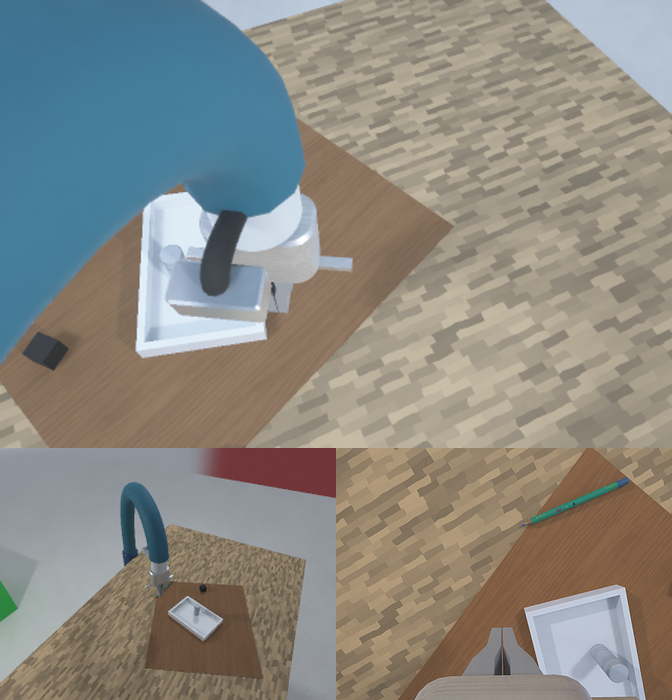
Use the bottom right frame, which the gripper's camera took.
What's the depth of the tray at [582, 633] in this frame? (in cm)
The camera is 29.6 centimeters from the tray at [582, 633].
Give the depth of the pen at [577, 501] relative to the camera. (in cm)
It's 26.7 centimeters away.
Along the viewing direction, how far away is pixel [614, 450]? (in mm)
269 millimeters from the camera.
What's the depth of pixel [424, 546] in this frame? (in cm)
Depth: 28.2 centimeters.
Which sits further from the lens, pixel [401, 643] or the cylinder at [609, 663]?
Pixel [401, 643], I'd say.
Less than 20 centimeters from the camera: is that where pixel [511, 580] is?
No
